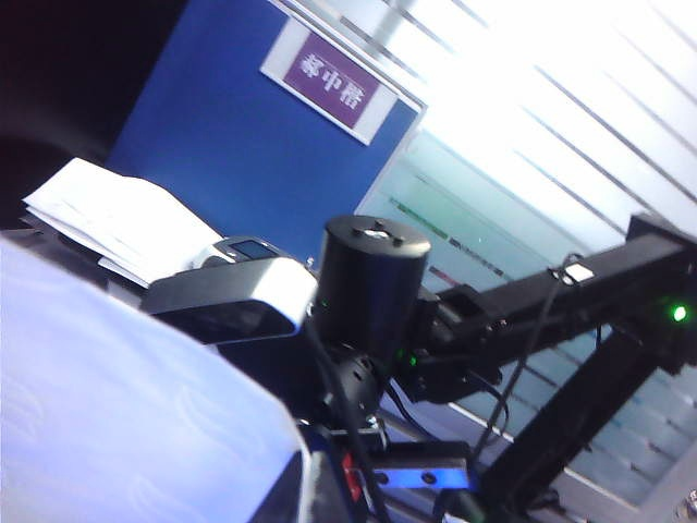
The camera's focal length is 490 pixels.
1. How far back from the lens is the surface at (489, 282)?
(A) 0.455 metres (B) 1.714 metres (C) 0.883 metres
C
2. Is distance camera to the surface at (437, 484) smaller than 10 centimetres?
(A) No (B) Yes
A
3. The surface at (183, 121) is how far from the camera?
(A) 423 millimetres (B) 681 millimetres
B
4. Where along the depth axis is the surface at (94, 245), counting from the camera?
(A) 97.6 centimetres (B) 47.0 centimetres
B
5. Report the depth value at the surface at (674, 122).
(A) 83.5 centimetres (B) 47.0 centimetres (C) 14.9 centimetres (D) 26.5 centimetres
A
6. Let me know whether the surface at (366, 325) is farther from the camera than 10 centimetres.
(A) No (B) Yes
B
